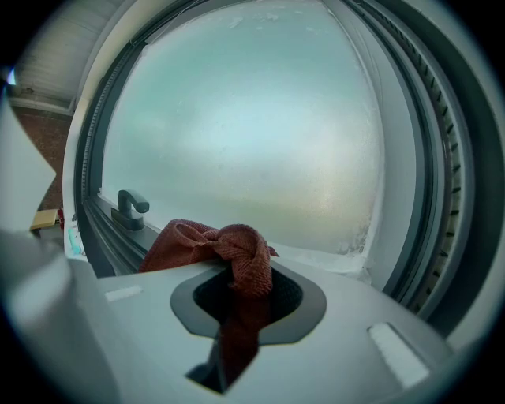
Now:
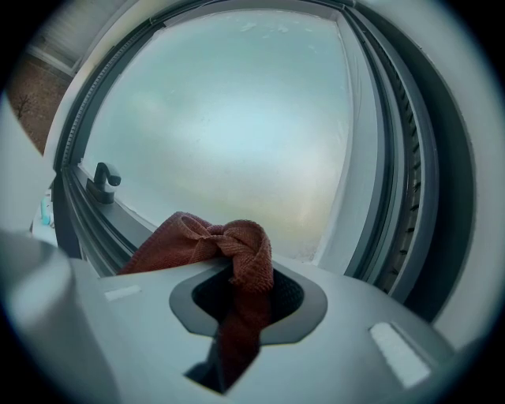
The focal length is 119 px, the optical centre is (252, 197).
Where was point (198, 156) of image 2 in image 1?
[225, 167]
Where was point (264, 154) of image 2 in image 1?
[298, 151]
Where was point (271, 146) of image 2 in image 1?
[303, 141]
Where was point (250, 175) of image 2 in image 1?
[288, 177]
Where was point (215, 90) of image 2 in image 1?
[222, 91]
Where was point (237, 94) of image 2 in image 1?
[250, 90]
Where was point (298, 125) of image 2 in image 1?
[325, 112]
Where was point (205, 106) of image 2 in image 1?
[217, 110]
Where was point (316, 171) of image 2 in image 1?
[354, 160]
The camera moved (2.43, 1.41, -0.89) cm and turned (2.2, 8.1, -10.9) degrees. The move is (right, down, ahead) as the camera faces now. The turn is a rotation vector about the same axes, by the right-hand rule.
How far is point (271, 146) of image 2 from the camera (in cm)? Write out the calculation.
Match in image 1: (303, 141)
Lens distortion: too large to triangulate
Depth by eye: about 12.7 cm
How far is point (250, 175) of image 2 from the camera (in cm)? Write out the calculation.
Match in image 1: (288, 177)
Lens distortion: small
Corrected for the turn = (288, 177) rotated by (-2.2, -8.1, 10.9) degrees = (273, 188)
Shift in x = 273 - 250 = 23 px
Pixels from centre = 273 - 252 = 21 px
Depth = (focal length * move right - pixels from centre * move ahead) / shift = (119 * 2.43 - 21 * (-0.89)) / 23 = (289.17 - (-18.69)) / 23 = 307.86 / 23 = 13.4 cm
